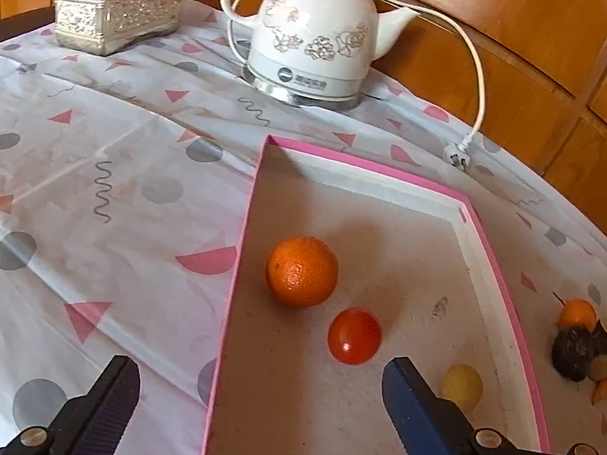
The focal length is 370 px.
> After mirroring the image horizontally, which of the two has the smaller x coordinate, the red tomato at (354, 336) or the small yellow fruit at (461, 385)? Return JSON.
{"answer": "the small yellow fruit"}
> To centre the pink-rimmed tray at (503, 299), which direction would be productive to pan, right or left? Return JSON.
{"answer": "right"}
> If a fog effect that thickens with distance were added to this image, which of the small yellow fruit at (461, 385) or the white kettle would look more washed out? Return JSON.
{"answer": "the white kettle"}
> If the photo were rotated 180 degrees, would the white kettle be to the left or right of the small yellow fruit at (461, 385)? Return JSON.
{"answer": "right"}
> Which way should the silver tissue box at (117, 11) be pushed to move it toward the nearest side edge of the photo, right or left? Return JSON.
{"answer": "left"}
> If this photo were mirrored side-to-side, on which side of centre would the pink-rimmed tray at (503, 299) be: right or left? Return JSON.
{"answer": "left"}
